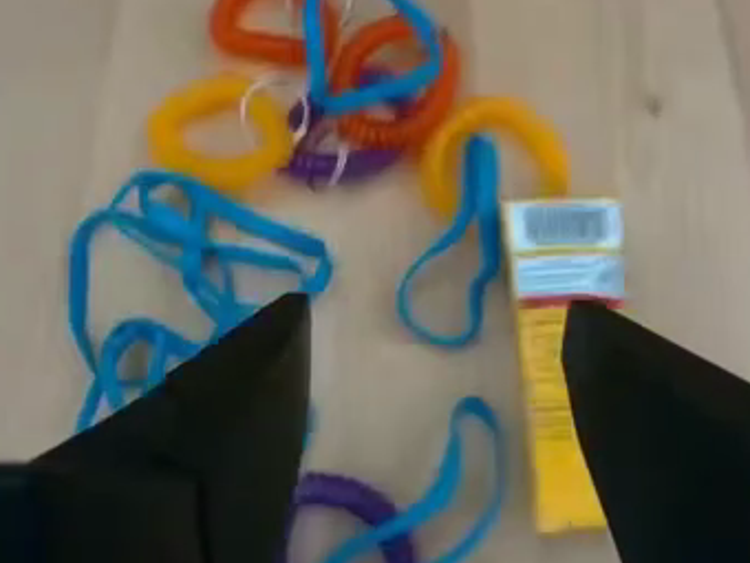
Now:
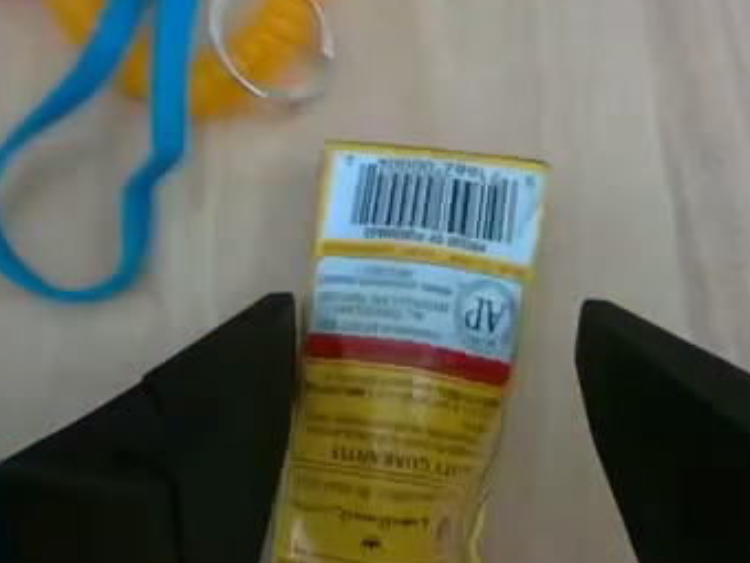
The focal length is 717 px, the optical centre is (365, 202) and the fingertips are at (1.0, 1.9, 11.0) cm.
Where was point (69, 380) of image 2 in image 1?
[442, 390]
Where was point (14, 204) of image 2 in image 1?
[411, 296]
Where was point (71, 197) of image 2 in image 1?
[440, 293]
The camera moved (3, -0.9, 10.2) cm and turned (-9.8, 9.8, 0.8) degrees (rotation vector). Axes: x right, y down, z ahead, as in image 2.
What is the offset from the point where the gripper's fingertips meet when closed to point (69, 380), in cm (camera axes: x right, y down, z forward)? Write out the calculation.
Same point in image 1: (442, 390)
Lens distortion: small
With the camera's turn undone = (442, 390) rotated by (9.8, -9.8, -0.8) degrees = (320, 262)
Shift in x = 320 - 69 = 251 px
Pixels from centre = 320 - 365 = -45 px
Depth = (focal length * move right - pixels from centre * move ahead) / shift = (717 * 3 - (-45) * 10.2) / 251 = (2151 - (-459)) / 251 = 2610 / 251 = 10.4 cm
Right of the camera = (x - centre x) * depth / focal length = (69 - 365) * 10.4 / 717 = -4.3 cm
Down from the camera = (y - centre y) * depth / focal length = (380 - 202) * 10.4 / 717 = 2.6 cm
Offset = (right, down, depth) - fingertips = (-4.3, 2.6, 10.4) - (1.0, 1.9, 11.0) = (-5.3, 0.7, -0.6) cm
Between the fingers? no
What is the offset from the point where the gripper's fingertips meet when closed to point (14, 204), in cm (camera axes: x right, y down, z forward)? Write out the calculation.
Same point in image 1: (411, 296)
Lens distortion: small
With the camera's turn undone = (411, 296) rotated by (9.8, -9.8, -0.8) degrees = (288, 173)
Shift in x = 288 - 14 = 274 px
Pixels from centre = 288 - 365 = -77 px
Depth = (focal length * move right - pixels from centre * move ahead) / shift = (717 * 3 - (-77) * 10.2) / 274 = (2151 - (-785.4)) / 274 = 2936.4 / 274 = 10.7 cm
Right of the camera = (x - centre x) * depth / focal length = (14 - 365) * 10.7 / 717 = -5.2 cm
Down from the camera = (y - centre y) * depth / focal length = (204 - 202) * 10.7 / 717 = 0.0 cm
Offset = (right, down, depth) - fingertips = (-5.2, 0.0, 10.7) - (1.0, 1.9, 11.0) = (-6.2, -1.9, -0.3) cm
Between the fingers? no
